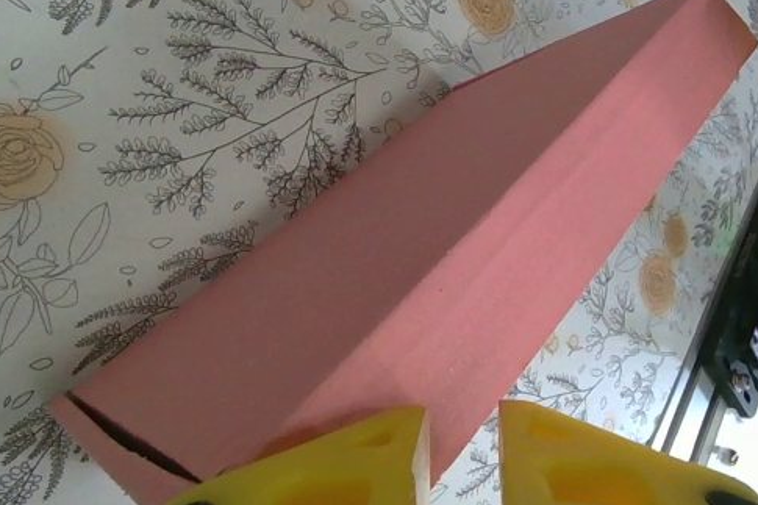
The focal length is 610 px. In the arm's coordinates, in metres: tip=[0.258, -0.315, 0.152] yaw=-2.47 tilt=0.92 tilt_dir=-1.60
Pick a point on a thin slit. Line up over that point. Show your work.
Thin slit: pixel (114, 433)
Spot straight below the gripper: (433, 427)
Gap right in the picture: about -0.033 m
Gap up in the picture: about -0.006 m
Picture right, in the arm's axes = (cos(yaw), sin(yaw)) = (cos(-2.47), sin(-2.47)) = (-0.783, -0.622)
Picture up, in the arm's axes = (-sin(yaw), cos(yaw)) = (0.622, -0.783)
Move = gap right * picture right + gap up * picture up = -0.033 * (-0.783, -0.622) + (-0.006) * (0.622, -0.783) = (0.022, 0.025) m
New position = tip + move = (0.258, -0.315) + (0.022, 0.025) = (0.280, -0.290) m
Length of the move = sqrt(0.022^2 + 0.025^2) = 0.033 m
Lined up already (within 0.02 m)? 0.033 >= 0.02, so no
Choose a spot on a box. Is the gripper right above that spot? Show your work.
Box: pixel (458, 208)
Spot straight below the gripper: (433, 427)
Gap right in the picture: about 0.016 m
Gap up in the picture: about 0.040 m
Picture right, in the arm's axes = (cos(yaw), sin(yaw)) = (cos(-2.47), sin(-2.47)) = (-0.783, -0.622)
Picture up, in the arm's axes = (-sin(yaw), cos(yaw)) = (0.622, -0.783)
Move = gap right * picture right + gap up * picture up = 0.016 * (-0.783, -0.622) + 0.040 * (0.622, -0.783) = (0.012, -0.041) m
New position = tip + move = (0.258, -0.315) + (0.012, -0.041) = (0.270, -0.356) m
Length of the move = sqrt(0.012^2 + (-0.041)^2) = 0.043 m
Lined up (within 0.02 m)? 0.043 >= 0.02, so no
